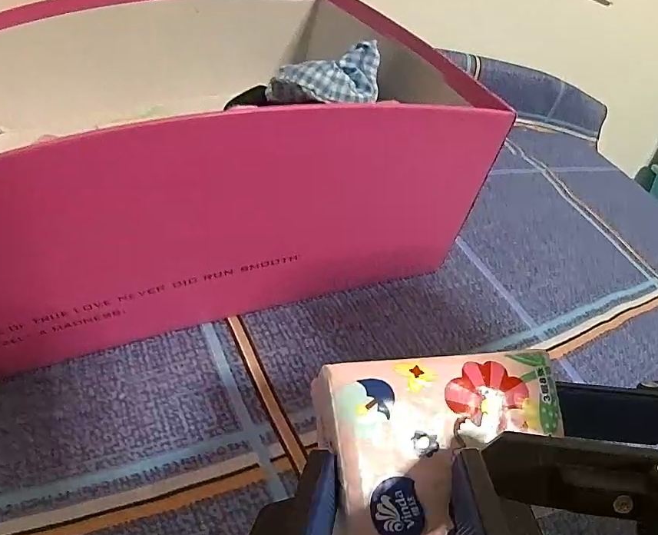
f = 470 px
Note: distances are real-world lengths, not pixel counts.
<question>What's the distance between pixel 239,496 and pixel 278,21?</question>
<answer>Around 339 mm.</answer>
<question>Distance of pixel 239,496 from the lens?</question>
<answer>Around 152 mm.</answer>
<question>Give me the depth of pixel 547,380.</question>
<answer>Around 117 mm.</answer>
<question>Compare the depth of pixel 94,175 and pixel 254,217; which is closer to the camera?</question>
<answer>Pixel 94,175.</answer>
<question>I'm trying to figure out if pixel 636,84 or pixel 518,55 is closer to the camera. Which?</question>
<answer>Pixel 518,55.</answer>
<question>Say whether pixel 278,21 is located less than 200 mm from the camera that shot this. Yes or no?</question>
<answer>No.</answer>
